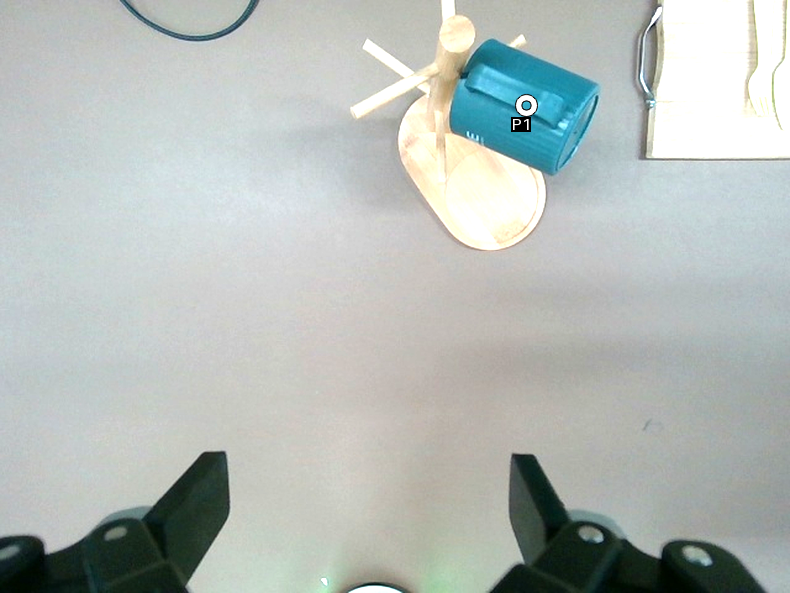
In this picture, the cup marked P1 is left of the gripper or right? right
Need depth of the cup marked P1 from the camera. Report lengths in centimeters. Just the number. 35.0
